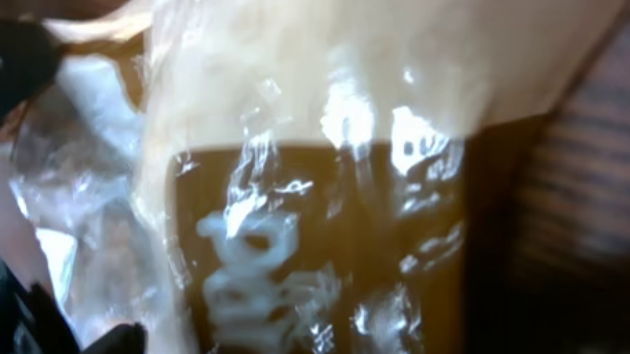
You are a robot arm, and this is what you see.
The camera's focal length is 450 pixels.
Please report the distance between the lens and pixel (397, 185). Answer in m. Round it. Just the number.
0.07
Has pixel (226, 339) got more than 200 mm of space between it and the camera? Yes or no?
No.
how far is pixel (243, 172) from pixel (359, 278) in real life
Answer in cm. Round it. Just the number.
3
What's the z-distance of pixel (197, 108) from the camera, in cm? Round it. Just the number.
8
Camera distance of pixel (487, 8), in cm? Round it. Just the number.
7
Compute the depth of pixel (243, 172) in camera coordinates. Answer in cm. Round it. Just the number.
8
